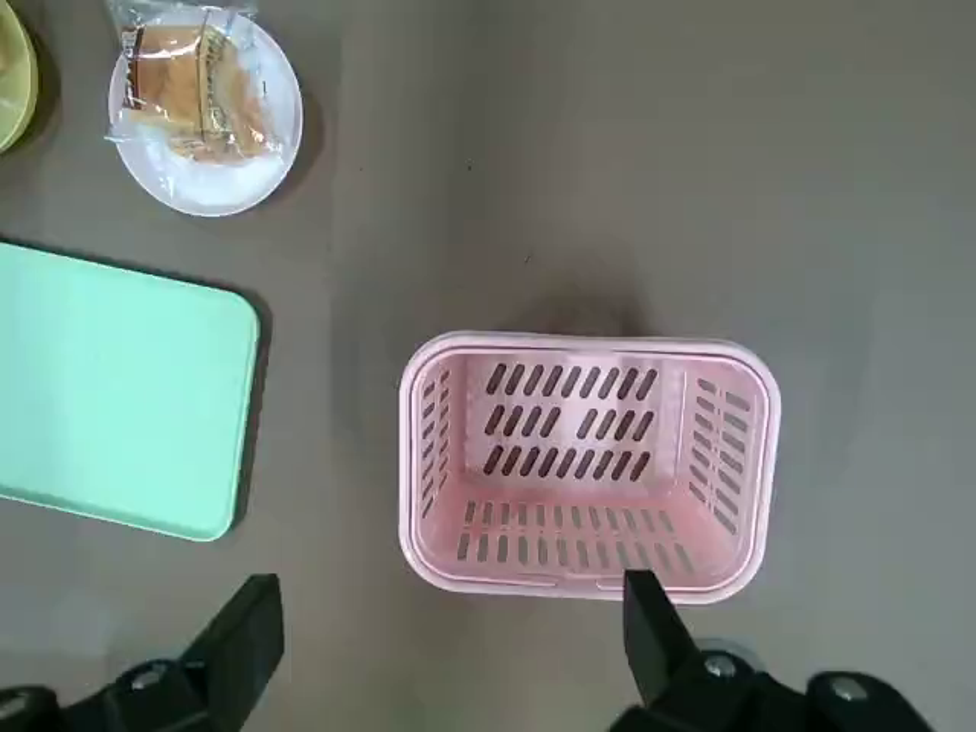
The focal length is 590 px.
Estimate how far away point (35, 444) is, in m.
0.61
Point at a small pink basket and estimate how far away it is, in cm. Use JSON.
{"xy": [568, 464], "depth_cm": 59.1}
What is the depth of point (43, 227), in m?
0.58
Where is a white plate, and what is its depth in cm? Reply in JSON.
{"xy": [199, 189], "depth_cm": 56.4}
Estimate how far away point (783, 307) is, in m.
0.55
